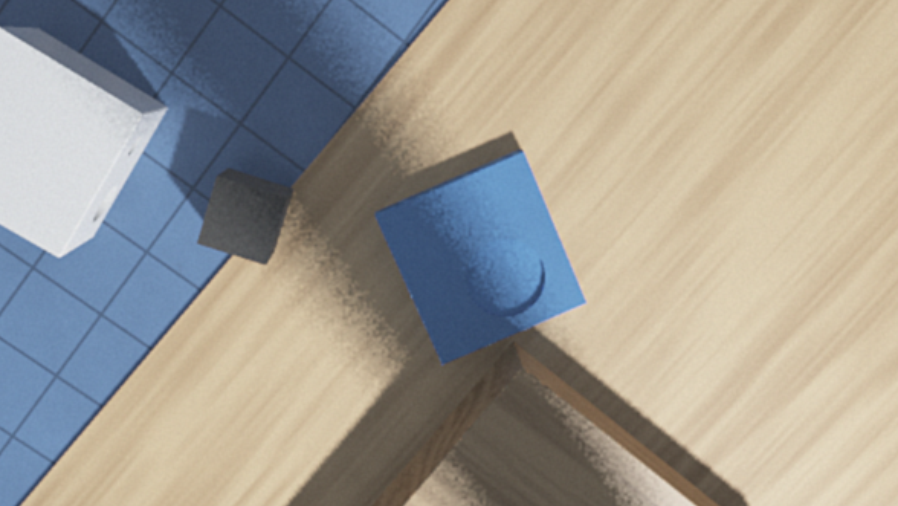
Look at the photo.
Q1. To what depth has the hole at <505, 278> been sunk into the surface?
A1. 3 mm

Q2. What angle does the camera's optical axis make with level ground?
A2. 79°

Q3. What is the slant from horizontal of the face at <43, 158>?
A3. 0°

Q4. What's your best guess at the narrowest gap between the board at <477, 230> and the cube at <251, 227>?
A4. 33 mm

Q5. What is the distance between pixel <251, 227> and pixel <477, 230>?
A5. 87 mm

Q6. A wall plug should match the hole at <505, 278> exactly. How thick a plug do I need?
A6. 32 mm

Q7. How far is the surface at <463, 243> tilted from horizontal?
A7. 0°

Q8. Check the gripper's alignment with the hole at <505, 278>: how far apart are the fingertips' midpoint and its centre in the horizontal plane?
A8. 47 mm

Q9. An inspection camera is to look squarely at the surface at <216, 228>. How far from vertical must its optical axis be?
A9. 0°

